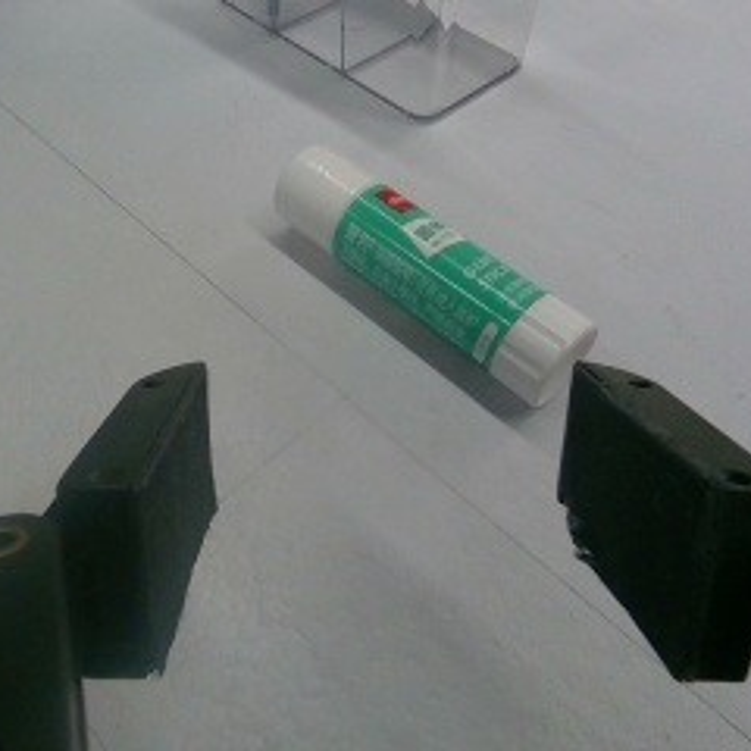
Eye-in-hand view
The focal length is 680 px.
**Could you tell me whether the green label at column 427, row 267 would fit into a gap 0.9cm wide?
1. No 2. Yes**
1

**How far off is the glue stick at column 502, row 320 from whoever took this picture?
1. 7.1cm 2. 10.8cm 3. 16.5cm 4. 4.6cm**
3

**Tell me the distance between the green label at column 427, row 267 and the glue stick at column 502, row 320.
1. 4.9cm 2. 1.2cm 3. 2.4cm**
3

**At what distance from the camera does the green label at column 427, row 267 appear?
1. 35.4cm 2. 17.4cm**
2

